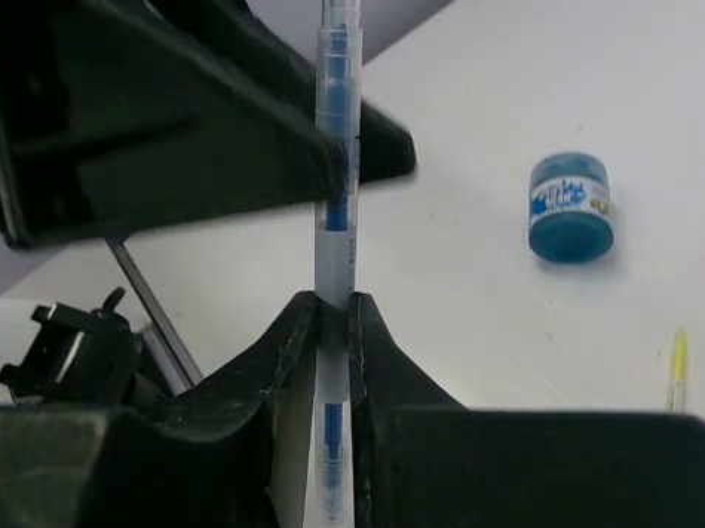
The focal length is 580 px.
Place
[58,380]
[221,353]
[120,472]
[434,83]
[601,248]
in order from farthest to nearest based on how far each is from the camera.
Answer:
1. [434,83]
2. [221,353]
3. [601,248]
4. [58,380]
5. [120,472]

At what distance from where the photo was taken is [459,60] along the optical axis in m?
0.696

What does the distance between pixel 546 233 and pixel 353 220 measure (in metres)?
0.361

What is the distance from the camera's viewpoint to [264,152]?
12.3 centimetres

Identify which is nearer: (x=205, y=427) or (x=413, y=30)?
(x=205, y=427)

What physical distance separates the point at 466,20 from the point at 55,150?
2.305ft

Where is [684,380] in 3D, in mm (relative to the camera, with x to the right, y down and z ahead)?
(232, 81, 406)

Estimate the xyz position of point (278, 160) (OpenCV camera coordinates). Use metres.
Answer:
(-0.016, -0.022, 0.122)

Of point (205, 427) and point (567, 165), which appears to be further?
point (567, 165)

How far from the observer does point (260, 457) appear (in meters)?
0.075

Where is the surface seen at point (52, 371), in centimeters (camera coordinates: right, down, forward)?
(-20.4, 7.3, 40.0)

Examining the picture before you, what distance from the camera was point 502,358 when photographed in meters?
0.458

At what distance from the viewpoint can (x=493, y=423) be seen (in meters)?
0.034

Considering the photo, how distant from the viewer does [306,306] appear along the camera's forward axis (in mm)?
134

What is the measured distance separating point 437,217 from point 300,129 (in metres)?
0.452

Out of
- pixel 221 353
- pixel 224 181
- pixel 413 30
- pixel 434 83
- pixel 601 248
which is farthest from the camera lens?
pixel 413 30

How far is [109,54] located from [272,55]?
1.56 inches

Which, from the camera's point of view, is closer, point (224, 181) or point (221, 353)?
point (224, 181)

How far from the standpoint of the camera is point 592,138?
0.558 metres

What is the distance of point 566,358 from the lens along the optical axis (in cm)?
44.2

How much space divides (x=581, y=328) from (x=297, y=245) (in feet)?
0.929

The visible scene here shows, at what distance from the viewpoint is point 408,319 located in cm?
50.5
